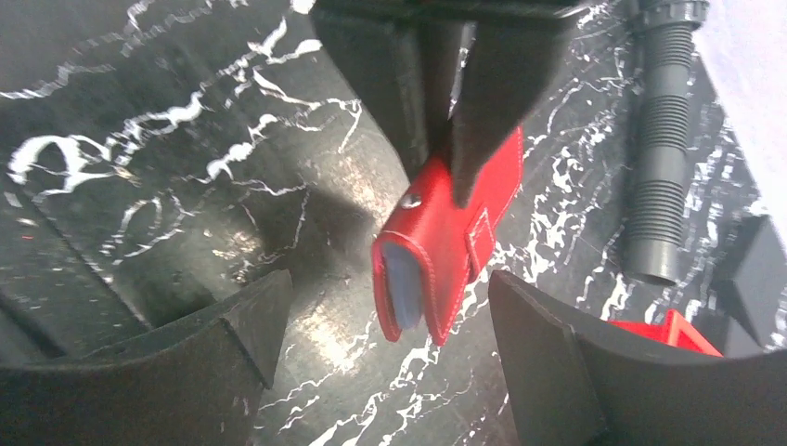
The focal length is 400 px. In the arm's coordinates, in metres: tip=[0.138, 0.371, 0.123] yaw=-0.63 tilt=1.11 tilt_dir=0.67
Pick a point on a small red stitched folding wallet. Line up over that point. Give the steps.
Small red stitched folding wallet: pixel (432, 246)
Going straight down, the gripper lands at: (389, 278)
Gap right in the picture ≈ 0.001 m
Gap up in the picture ≈ 0.009 m
Picture right, in the arm's axes = (cos(yaw), sin(yaw)) = (cos(-0.63), sin(-0.63)) = (0.808, -0.589)
Picture up, in the arm's axes = (-sin(yaw), cos(yaw)) = (0.589, 0.808)
Move = gap right * picture right + gap up * picture up = 0.001 * (0.808, -0.589) + 0.009 * (0.589, 0.808) = (0.006, 0.007) m
Target = tip + move = (0.138, 0.371) + (0.006, 0.007) = (0.144, 0.378) m
Length of the move = sqrt(0.006^2 + 0.007^2) = 0.009 m
Lined up before moving (within 0.02 m)? 0.009 < 0.02, so yes
